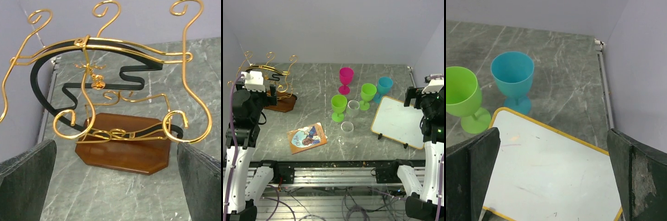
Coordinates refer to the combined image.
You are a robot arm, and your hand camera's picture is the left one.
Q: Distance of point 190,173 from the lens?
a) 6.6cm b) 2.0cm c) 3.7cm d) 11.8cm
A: d
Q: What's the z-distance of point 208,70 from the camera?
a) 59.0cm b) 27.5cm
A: a
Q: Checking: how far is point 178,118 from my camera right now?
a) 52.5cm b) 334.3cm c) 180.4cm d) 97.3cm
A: a
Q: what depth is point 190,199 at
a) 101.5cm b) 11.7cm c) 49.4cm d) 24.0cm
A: b
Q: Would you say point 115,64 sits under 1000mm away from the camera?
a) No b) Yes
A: b
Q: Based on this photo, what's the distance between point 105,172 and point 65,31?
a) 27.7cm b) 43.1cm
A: b
